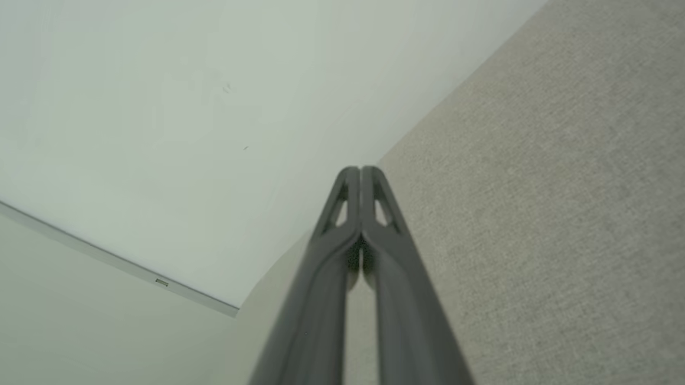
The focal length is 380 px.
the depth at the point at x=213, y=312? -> Roughly 47.0 inches.
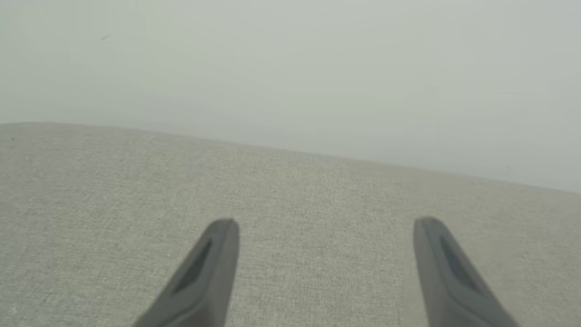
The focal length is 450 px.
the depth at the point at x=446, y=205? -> Roughly 15.8 inches.
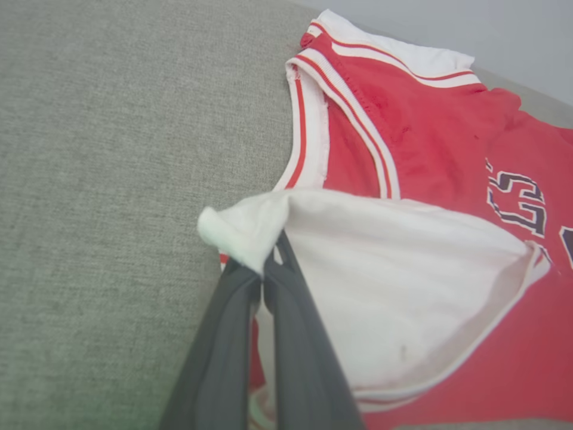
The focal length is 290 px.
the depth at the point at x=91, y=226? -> Roughly 4.7 inches.
